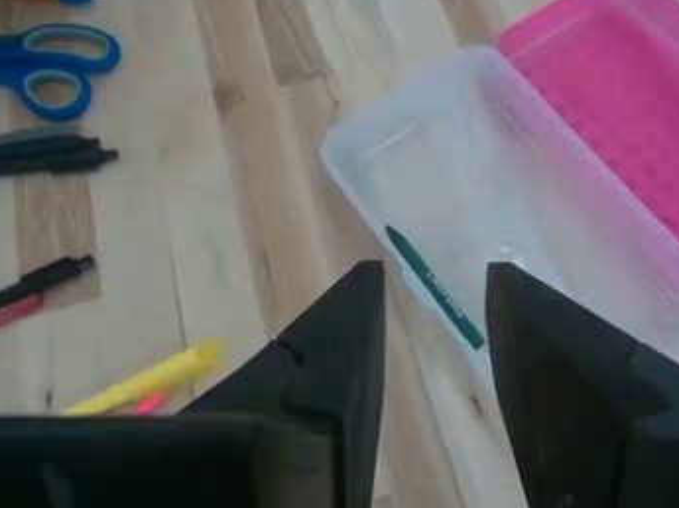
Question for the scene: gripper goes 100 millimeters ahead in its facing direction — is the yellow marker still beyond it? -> yes
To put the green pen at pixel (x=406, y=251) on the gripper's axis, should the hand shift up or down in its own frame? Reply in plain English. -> In the end effector's frame, pointing straight at the green pen at pixel (x=406, y=251) requires the gripper to move down.
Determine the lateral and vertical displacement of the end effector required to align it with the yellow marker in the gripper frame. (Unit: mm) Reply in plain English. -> The planar move that aligns the end effector with the yellow marker is 108 millimeters to the left and 162 millimeters down.
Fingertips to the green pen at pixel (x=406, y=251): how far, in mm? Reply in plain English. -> From the end effector fingertips to the green pen at pixel (x=406, y=251) it is 273 millimeters.
